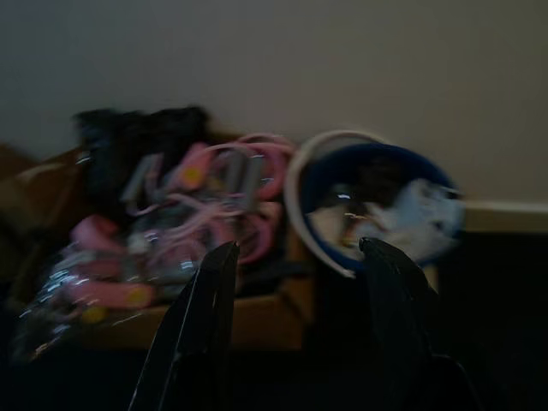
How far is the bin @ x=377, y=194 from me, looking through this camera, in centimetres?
around 67.8 cm
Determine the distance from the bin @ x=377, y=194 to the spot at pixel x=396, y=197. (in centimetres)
around 3.7 cm
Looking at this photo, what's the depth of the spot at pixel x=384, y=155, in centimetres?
around 69.7 cm
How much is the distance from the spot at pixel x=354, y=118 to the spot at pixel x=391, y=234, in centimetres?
around 24.2 cm
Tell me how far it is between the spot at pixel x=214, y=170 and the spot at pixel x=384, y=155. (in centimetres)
around 33.5 cm
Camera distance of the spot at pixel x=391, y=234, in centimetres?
around 62.4 cm
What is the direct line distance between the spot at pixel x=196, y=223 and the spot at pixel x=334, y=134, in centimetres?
around 32.4 cm
